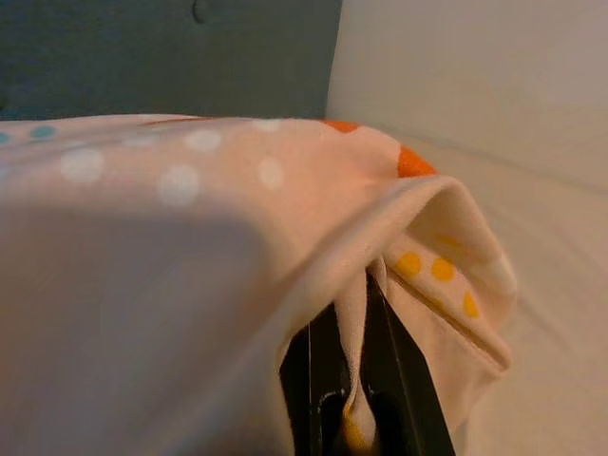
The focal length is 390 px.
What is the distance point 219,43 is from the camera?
41.2 cm

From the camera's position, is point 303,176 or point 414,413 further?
point 303,176

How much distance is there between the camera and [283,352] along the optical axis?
0.228ft

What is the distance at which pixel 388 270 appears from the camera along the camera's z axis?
0.099 metres

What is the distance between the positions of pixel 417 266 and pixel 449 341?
0.027 metres

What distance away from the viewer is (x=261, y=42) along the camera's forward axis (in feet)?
1.584

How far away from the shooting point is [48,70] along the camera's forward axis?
0.261 meters

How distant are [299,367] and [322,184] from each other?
0.039m

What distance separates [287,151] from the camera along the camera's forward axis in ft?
0.276

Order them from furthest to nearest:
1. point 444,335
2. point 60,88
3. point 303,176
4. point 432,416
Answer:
point 60,88 → point 444,335 → point 303,176 → point 432,416

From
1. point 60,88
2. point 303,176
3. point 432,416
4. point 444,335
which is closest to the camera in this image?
point 432,416

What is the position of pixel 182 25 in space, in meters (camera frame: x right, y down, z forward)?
(-0.115, -0.185, 0.354)

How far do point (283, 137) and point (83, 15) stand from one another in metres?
0.269

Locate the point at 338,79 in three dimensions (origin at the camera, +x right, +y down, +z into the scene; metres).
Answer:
(0.072, -0.317, 0.841)

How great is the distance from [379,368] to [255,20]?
473mm

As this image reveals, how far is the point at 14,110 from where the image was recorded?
249 mm

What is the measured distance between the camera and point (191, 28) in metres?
0.365

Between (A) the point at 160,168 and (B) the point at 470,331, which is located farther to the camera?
(B) the point at 470,331

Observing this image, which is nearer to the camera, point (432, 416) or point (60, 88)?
point (432, 416)

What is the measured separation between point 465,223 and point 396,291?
0.024 metres

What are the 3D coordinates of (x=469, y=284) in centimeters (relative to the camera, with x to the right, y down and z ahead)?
(4.6, 1.7, 10.8)

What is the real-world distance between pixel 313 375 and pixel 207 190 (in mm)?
39

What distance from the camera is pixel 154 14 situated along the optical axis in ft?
1.052
